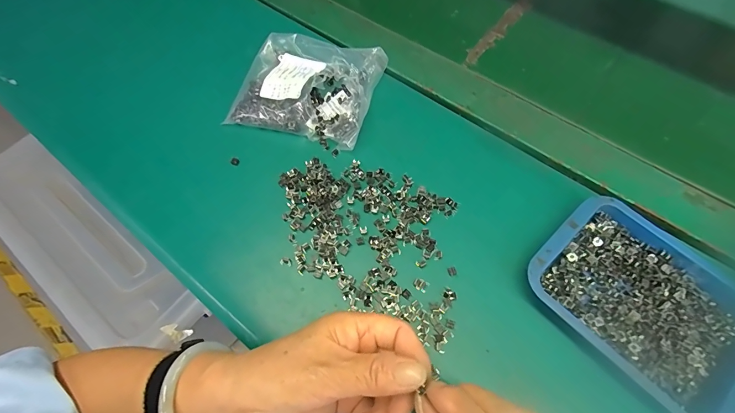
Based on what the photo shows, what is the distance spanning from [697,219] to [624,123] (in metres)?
0.119

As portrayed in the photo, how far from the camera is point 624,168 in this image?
0.340 meters

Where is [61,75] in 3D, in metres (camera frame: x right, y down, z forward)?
(-0.695, -0.298, 0.803)

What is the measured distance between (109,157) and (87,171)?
0.099 metres

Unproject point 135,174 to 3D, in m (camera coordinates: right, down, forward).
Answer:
(-0.721, -0.099, 1.100)

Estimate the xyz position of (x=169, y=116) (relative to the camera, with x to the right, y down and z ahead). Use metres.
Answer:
(-0.576, -0.263, 1.028)

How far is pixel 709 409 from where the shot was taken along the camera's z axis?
253 millimetres

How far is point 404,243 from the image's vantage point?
1.036 feet

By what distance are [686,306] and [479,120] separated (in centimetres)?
23.5

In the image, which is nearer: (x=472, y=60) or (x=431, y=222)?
(x=431, y=222)

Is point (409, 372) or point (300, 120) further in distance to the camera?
point (300, 120)

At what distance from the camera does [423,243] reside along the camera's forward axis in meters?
0.315

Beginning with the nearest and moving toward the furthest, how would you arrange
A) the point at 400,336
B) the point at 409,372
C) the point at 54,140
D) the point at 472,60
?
the point at 409,372 < the point at 400,336 < the point at 472,60 < the point at 54,140

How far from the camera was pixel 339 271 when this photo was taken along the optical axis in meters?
0.303

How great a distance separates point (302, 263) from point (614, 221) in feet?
0.899

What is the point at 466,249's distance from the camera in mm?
318

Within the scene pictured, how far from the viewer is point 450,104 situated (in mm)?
380

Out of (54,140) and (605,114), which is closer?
(605,114)

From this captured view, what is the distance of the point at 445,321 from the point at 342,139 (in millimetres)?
198

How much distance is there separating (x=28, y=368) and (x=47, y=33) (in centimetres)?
82.2

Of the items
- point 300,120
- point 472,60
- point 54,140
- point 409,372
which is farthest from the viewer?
point 54,140

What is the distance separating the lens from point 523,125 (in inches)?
14.43

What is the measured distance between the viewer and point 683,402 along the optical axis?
25.3cm
